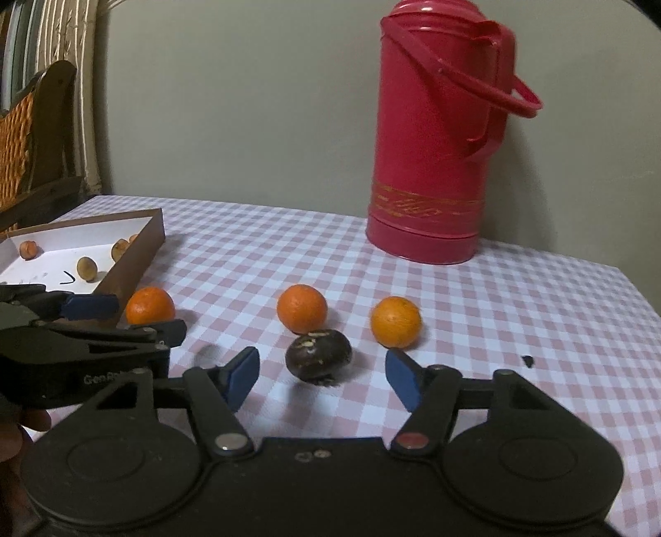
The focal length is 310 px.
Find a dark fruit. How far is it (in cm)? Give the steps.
Pixel: (318, 357)
Edge pixels: (287, 369), (347, 339)
Apparent span = √((347 − 287)² + (369 − 339)²) = 67 px
Actual span ≈ 4.1 cm
Distance = focal length × actual span / apparent span = 310 × 4.1 / 67 = 19.0 cm
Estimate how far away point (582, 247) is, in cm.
38.8
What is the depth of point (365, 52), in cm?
36.7
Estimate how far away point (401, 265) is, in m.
0.333
